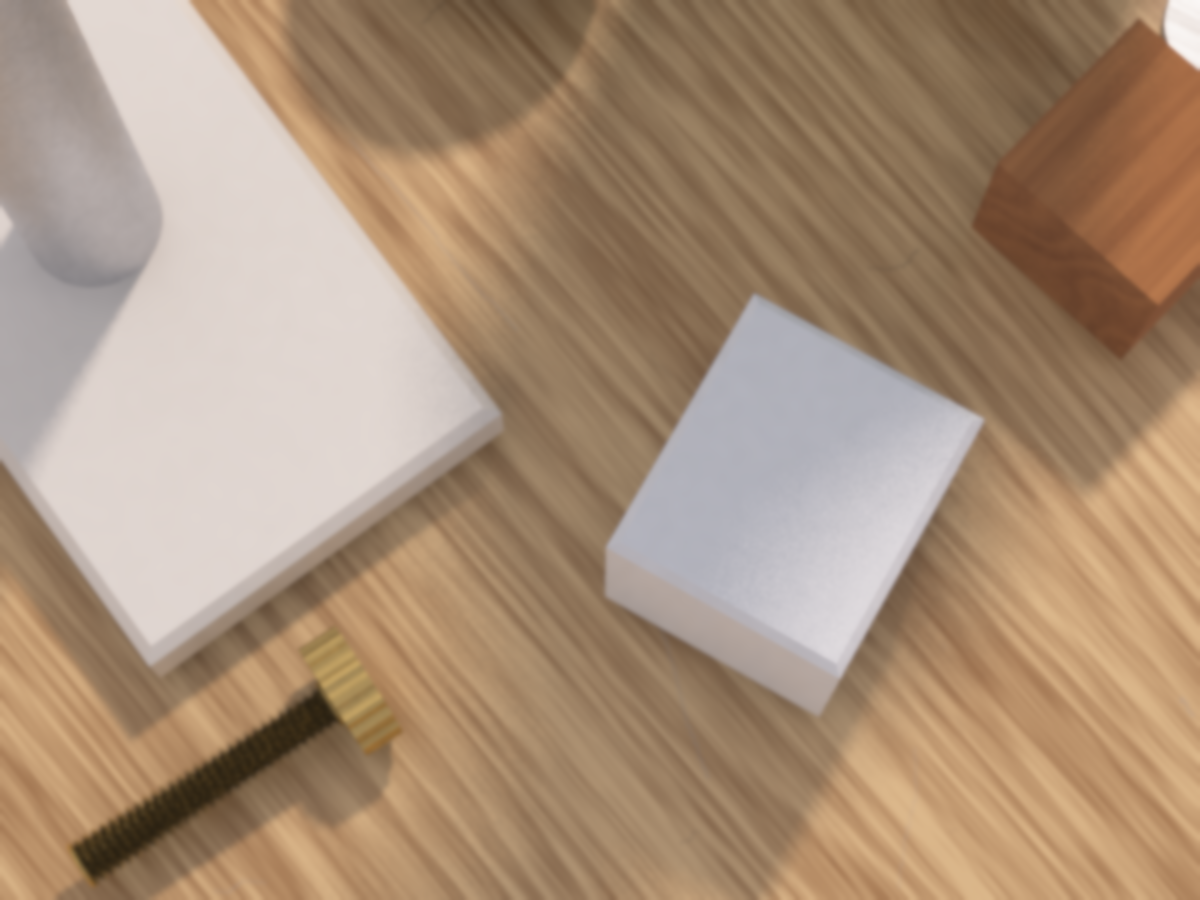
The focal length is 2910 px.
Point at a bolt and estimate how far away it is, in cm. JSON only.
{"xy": [244, 760], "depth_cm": 43.3}
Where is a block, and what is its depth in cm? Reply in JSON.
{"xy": [1108, 192], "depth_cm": 43.3}
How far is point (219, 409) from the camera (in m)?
0.442
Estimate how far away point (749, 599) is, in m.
0.409
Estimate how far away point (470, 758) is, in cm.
44.5
